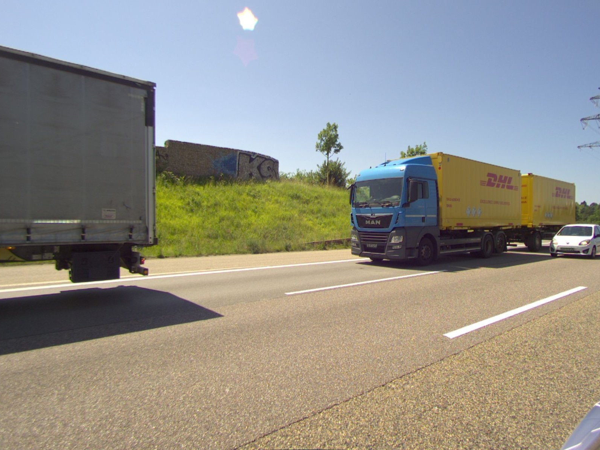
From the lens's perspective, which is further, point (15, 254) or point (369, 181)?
point (369, 181)

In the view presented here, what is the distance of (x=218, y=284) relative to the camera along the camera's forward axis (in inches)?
349

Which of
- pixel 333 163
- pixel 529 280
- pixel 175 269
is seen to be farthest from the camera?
pixel 333 163

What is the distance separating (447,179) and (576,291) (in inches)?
248

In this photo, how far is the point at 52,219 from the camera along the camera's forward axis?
5.98 meters

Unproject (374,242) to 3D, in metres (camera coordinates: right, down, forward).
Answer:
(2.58, 0.60, 12.93)

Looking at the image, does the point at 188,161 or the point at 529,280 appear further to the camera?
the point at 188,161

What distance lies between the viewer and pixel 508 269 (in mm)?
11799

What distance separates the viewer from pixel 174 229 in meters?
19.9

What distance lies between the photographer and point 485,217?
15367 mm

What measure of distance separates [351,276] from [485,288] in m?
3.27

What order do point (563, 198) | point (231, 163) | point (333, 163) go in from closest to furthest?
point (563, 198) → point (231, 163) → point (333, 163)

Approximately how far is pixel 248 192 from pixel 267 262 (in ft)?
44.2

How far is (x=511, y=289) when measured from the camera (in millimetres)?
8163

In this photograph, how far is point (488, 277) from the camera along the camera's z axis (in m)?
9.89

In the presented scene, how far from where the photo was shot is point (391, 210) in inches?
484

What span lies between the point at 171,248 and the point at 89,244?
38.7 ft

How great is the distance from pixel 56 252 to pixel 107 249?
774mm

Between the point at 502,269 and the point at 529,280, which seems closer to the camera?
the point at 529,280

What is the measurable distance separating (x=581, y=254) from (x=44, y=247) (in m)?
20.4

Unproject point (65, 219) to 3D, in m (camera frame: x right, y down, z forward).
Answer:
(-3.78, -0.09, 6.10)

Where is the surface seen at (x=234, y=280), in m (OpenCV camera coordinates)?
(-1.66, 1.35, 9.47)

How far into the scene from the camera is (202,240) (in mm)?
19700
